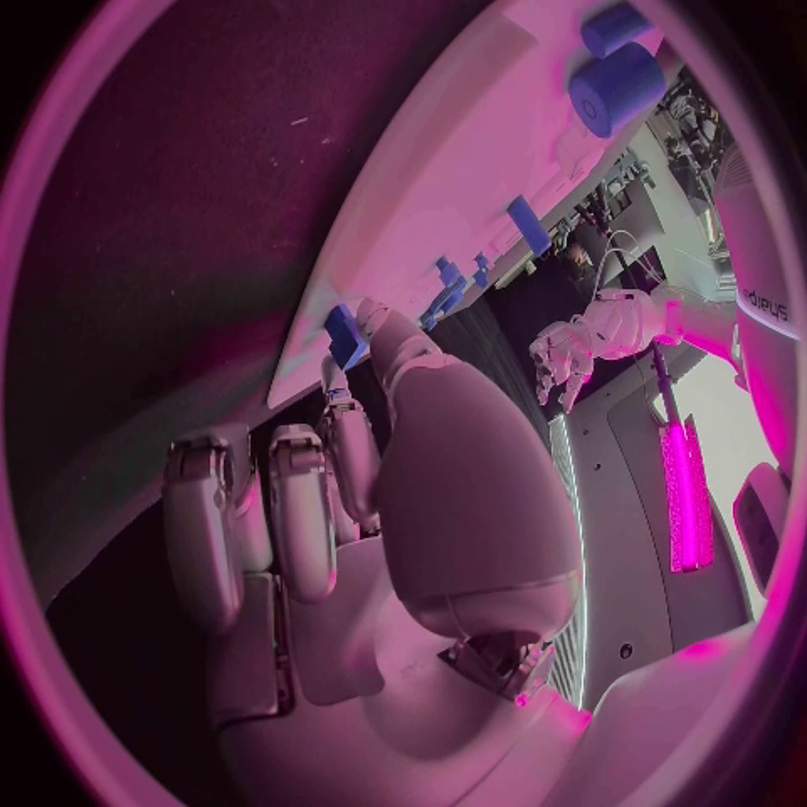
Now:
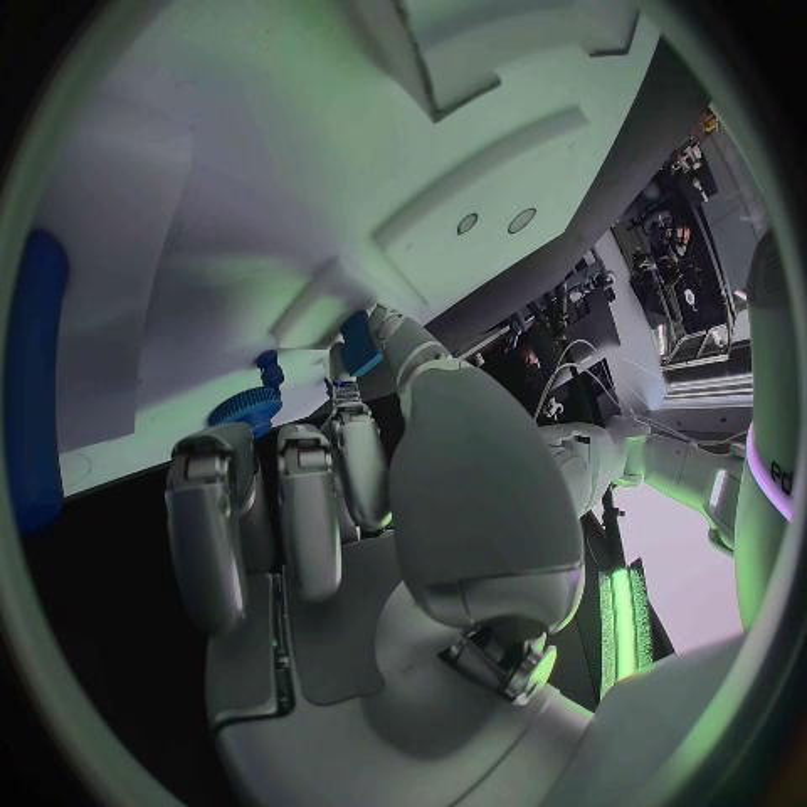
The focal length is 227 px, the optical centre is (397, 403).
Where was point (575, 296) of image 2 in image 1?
[616, 189]
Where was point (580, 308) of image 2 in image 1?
[622, 200]
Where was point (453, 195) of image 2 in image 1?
[559, 182]
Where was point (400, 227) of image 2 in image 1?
[542, 195]
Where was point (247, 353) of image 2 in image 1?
[478, 250]
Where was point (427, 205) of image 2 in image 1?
[551, 186]
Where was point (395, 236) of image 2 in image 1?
[540, 198]
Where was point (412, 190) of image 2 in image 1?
[547, 182]
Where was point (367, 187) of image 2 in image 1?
[539, 185]
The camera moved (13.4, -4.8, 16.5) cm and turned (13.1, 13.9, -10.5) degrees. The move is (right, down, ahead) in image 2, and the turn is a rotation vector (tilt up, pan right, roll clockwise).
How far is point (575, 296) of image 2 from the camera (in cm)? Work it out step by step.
Same point in image 1: (616, 189)
Lens distortion: too large to triangulate
Estimated depth ≈ 107.6 cm
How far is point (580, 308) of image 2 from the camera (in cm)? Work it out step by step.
Same point in image 1: (622, 200)
Lens distortion: too large to triangulate
Estimated depth ≈ 106.7 cm
